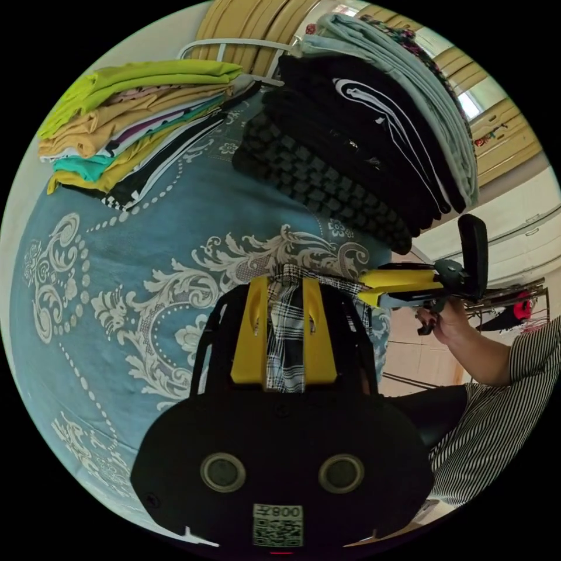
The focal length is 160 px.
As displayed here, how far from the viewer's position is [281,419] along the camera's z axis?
0.043 meters

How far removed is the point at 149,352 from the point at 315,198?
0.299m

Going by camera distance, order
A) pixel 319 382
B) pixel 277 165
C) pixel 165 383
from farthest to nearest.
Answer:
pixel 277 165 > pixel 165 383 > pixel 319 382

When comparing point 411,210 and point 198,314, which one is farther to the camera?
point 411,210

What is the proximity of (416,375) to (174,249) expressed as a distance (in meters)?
1.846

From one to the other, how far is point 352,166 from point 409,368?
1550 mm

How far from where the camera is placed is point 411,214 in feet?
0.726

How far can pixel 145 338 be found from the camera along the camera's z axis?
0.469ft

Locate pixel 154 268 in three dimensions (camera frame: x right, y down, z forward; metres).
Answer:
(-0.152, -0.019, 0.161)

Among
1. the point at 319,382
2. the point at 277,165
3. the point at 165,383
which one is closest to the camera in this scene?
the point at 319,382

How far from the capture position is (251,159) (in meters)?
0.192

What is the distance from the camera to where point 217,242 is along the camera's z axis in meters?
0.191

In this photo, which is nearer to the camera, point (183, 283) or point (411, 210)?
point (183, 283)

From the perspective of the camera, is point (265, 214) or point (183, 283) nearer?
point (183, 283)

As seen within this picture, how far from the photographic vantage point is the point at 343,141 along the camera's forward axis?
5.99 inches

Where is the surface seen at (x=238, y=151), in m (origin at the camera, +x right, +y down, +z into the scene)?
(-0.065, -0.198, 0.192)

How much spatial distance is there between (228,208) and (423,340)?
1.767 meters

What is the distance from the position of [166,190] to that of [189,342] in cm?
20.9

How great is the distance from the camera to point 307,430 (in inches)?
1.56

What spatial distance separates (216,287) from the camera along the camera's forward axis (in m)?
0.181

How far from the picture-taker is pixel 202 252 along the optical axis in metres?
0.183

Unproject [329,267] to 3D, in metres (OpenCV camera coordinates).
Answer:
(0.070, -0.024, 0.235)

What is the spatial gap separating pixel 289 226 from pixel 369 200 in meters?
0.131
